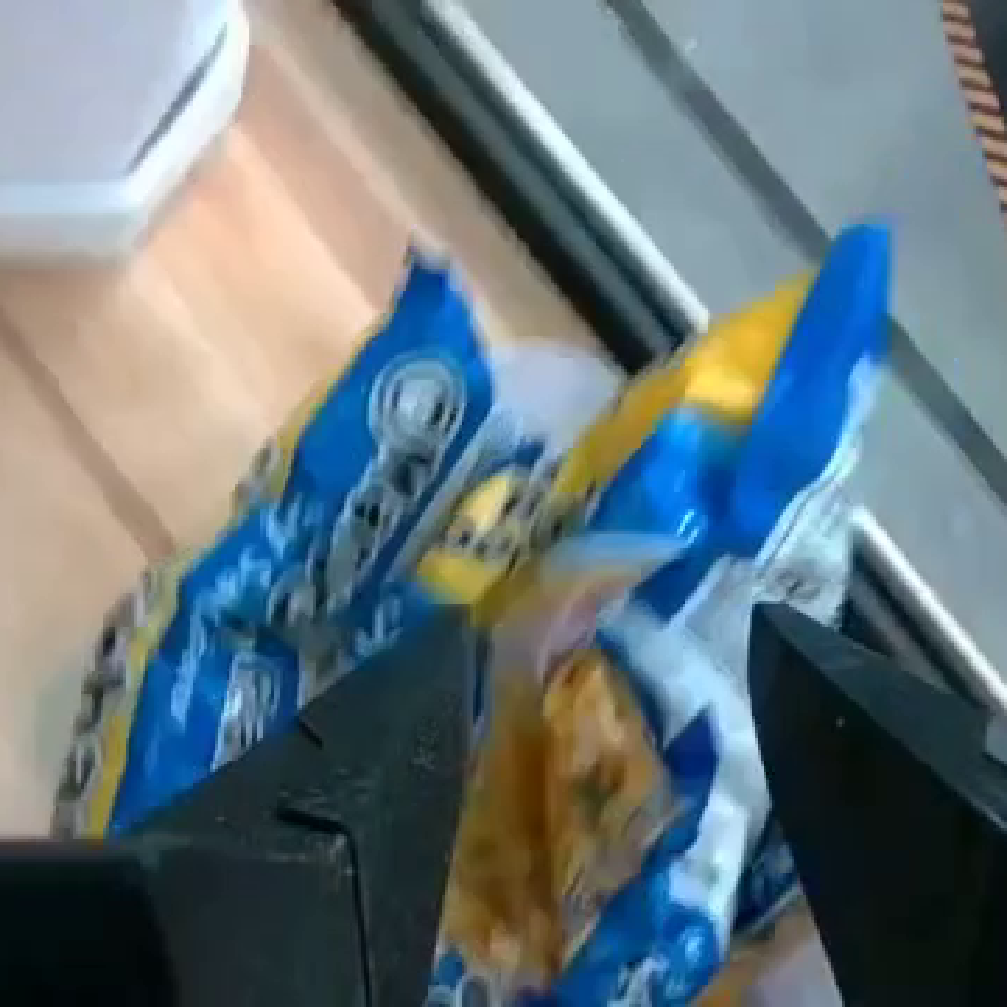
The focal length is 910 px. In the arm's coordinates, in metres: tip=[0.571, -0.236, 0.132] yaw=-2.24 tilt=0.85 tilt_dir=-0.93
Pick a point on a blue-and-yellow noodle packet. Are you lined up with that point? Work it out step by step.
Blue-and-yellow noodle packet: pixel (616, 546)
Where the gripper would land if lowered vertically: (623, 678)
Offset right in the image: about 0.000 m
Offset up in the image: about 0.018 m
Image right, in the arm's axes = (cos(yaw), sin(yaw)) = (cos(-2.24), sin(-2.24)) = (-0.620, -0.784)
Image up, in the arm's axes = (-sin(yaw), cos(yaw)) = (0.784, -0.620)
Move = offset right * image right + offset up * image up = 0.000 * (-0.620, -0.784) + 0.018 * (0.784, -0.620) = (0.014, -0.011) m
Goal = tip + move = (0.571, -0.236) + (0.014, -0.011) = (0.585, -0.247) m
Distance to move = sqrt(0.014^2 + (-0.011)^2) = 0.018 m
Lined up (within 0.02 m)? 0.018 < 0.02, so yes
